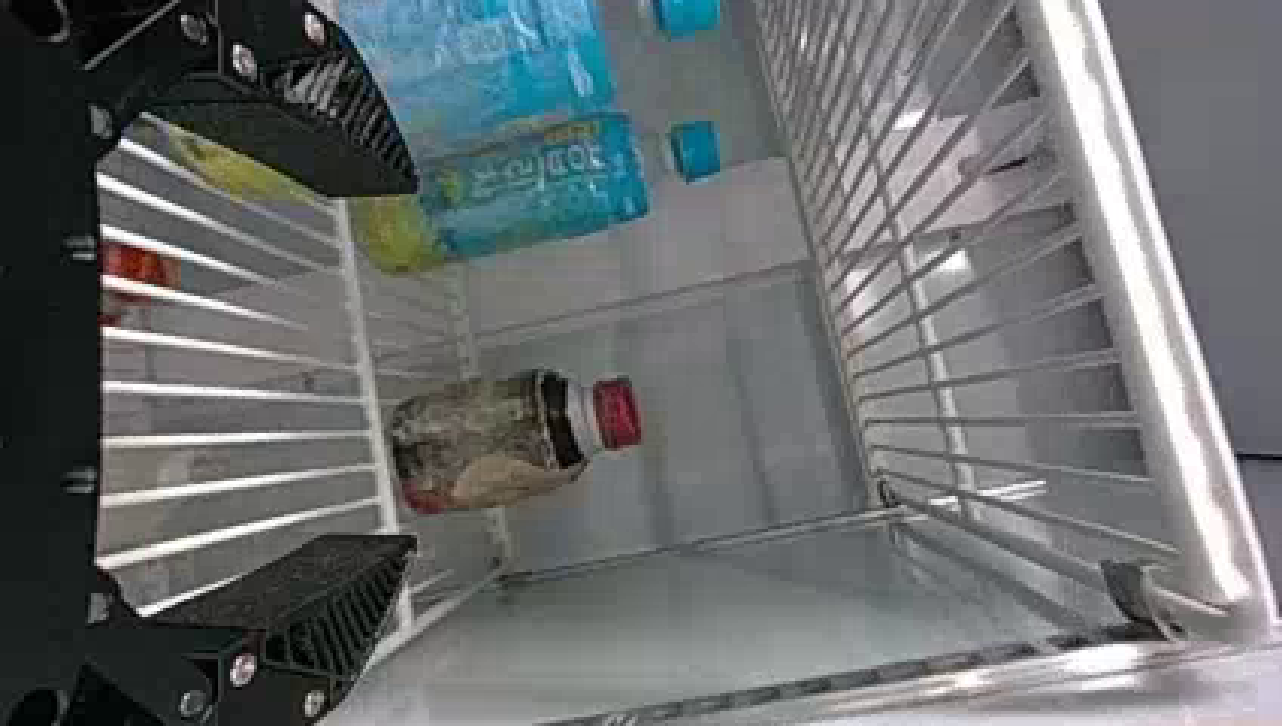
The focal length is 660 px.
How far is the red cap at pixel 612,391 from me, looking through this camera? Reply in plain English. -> The range from the camera to the red cap at pixel 612,391 is 34.0 cm.
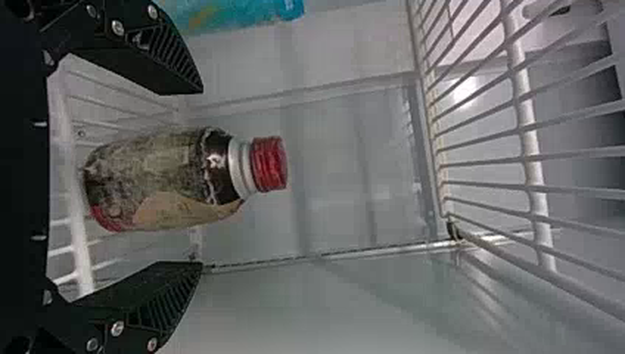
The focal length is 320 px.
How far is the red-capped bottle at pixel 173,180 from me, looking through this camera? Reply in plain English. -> The range from the camera to the red-capped bottle at pixel 173,180 is 20.0 cm.
